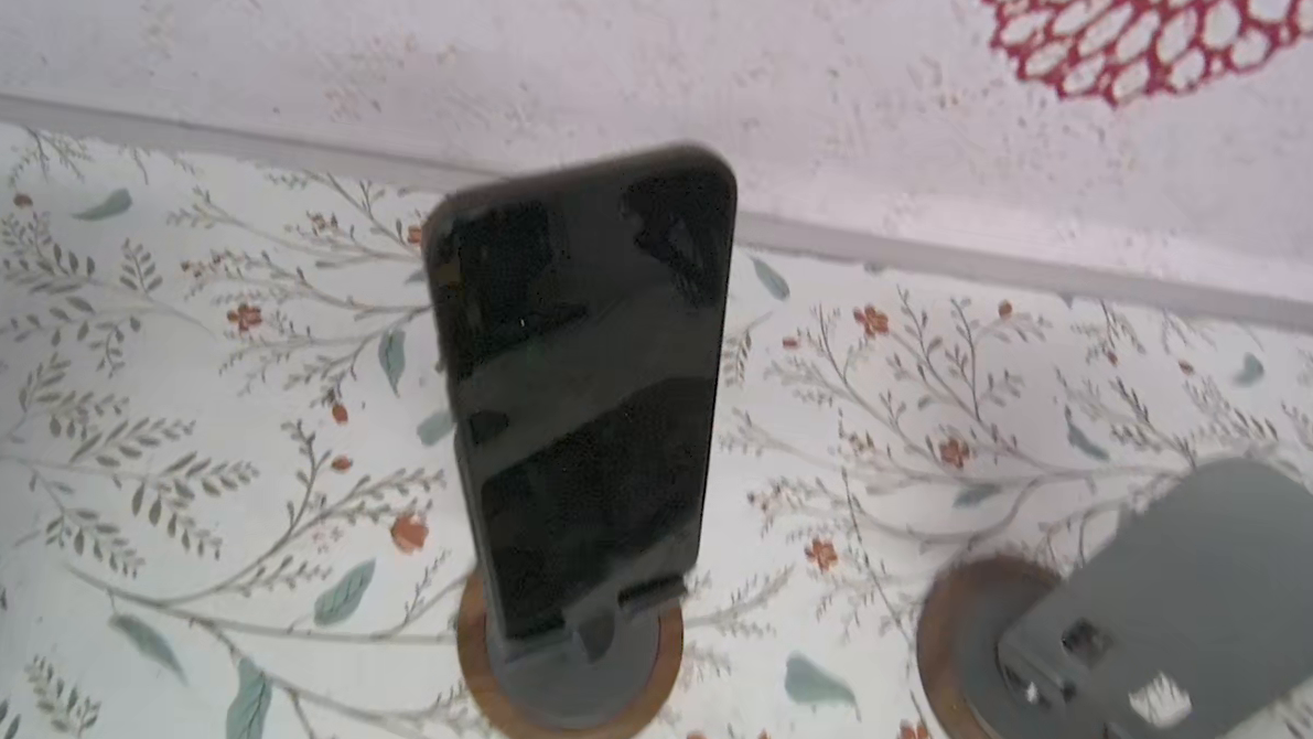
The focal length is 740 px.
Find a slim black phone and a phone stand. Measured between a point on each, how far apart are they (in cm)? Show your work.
Slim black phone: pixel (576, 263), depth ~ 16.1 cm
Phone stand: pixel (1237, 585), depth ~ 23.3 cm
Difference across the image ~ 22.2 cm
Depth difference = 23.3 - 16.1 = 7.2 cm
Total distance = sqrt(difference across the image**2 + depth difference**2) = sqrt(22.2**2 + 7.2**2) = 23.3 cm
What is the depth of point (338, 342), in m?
0.350
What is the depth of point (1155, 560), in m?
0.243
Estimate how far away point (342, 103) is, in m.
0.395
